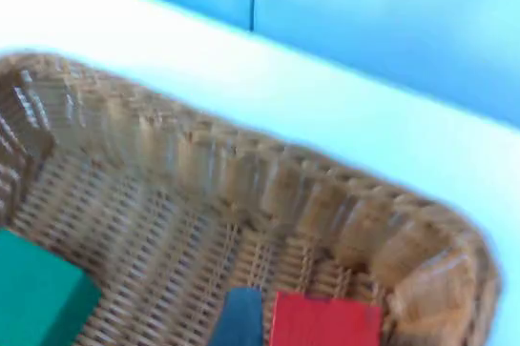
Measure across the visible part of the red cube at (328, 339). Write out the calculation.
True size: about 5.0 cm
Edge pixels: (270, 337), (379, 342)
Size in the image = sqrt((379 - 270)^2 + (342 - 337)^2) = 109 px
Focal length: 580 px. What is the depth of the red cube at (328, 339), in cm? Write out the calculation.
Depth = focal length * true size / size in the image = 580 * 5.0 / 109 = 26.6 cm
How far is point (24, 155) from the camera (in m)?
0.354
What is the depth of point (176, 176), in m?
0.342
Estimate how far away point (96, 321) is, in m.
0.326
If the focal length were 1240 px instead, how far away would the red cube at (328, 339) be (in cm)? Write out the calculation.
Depth = focal length * true size / size in the image = 1240 * 5.0 / 109 = 56.9 cm
